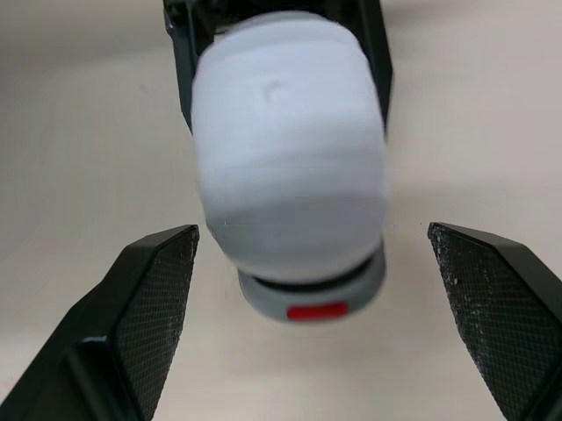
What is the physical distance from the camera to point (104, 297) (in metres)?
0.061

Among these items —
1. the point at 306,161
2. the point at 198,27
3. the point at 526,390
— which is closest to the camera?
the point at 526,390

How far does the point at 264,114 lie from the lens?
0.292 feet

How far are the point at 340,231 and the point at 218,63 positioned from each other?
6.0cm

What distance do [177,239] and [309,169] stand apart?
37mm

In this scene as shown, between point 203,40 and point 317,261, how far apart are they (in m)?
0.093

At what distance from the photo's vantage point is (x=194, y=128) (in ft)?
0.331

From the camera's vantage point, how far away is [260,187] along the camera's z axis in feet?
0.287

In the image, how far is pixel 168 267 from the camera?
0.077 m

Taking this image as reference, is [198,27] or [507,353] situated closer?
[507,353]

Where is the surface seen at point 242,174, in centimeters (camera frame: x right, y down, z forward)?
(-1.0, -0.9, 8.8)

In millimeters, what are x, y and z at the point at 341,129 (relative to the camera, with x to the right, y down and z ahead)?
(15, -21, 88)

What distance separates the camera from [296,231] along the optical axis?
0.299 feet

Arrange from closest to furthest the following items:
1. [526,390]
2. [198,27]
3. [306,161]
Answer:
[526,390]
[306,161]
[198,27]

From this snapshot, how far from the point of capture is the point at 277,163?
8.7 centimetres

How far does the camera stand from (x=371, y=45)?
12.1 cm

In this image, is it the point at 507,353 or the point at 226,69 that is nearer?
the point at 507,353

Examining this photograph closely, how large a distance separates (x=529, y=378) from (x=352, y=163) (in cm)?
5.8

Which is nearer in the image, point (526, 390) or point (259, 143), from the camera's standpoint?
point (526, 390)

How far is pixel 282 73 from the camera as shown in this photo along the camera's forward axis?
92 millimetres

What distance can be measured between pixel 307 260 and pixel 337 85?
4.8 cm

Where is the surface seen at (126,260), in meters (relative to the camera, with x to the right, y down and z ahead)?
(-0.032, 0.010, 0.070)
